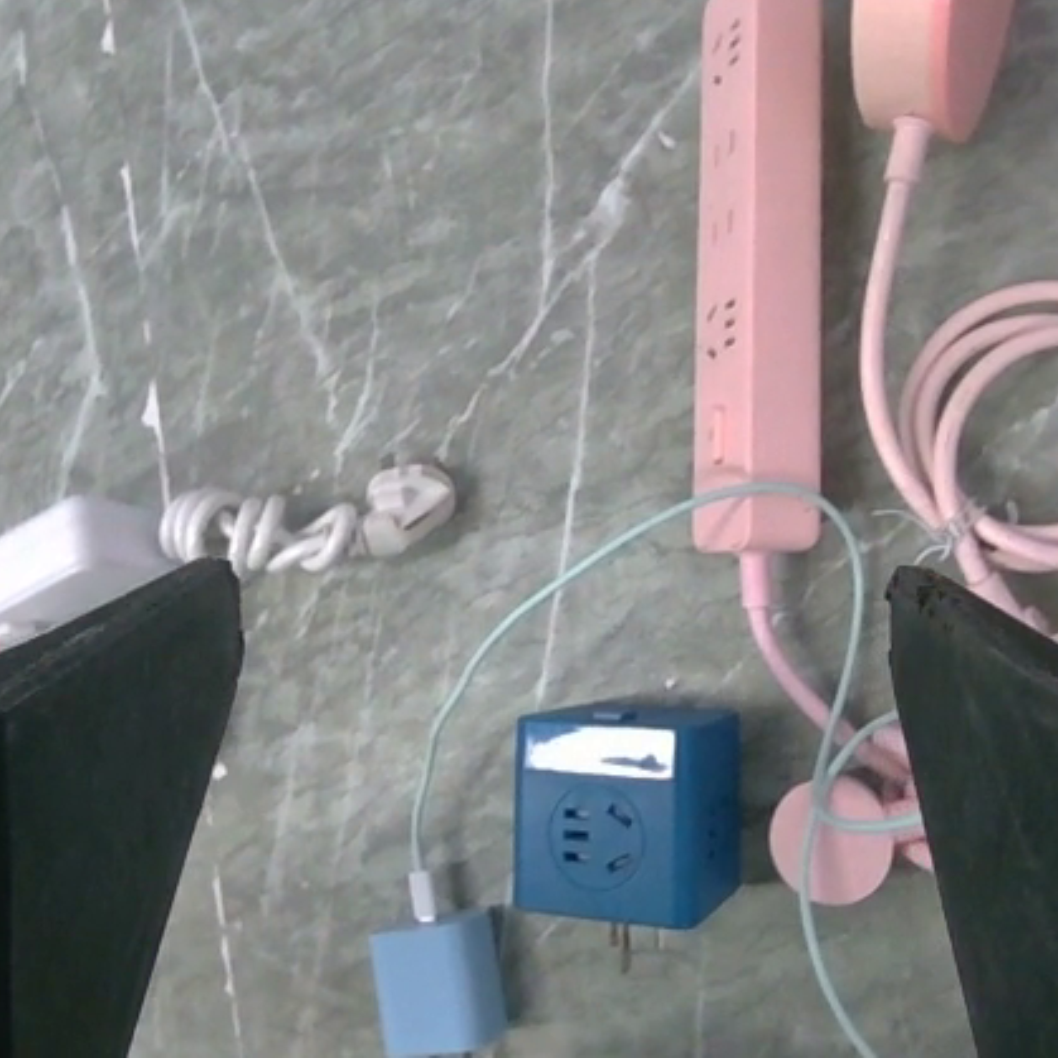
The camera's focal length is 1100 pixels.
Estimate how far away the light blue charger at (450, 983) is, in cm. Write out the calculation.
Real size ≈ 4.4 cm
Edge pixels: (378, 993), (503, 976)
Apparent size = √((503 - 378)² + (993 - 976)²) = 126 px
Distance = focal length · real size / apparent size = 1100 · 4.4 / 126 = 38.4 cm
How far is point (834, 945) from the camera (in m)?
0.357
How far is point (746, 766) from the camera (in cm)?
37.6
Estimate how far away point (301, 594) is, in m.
0.454
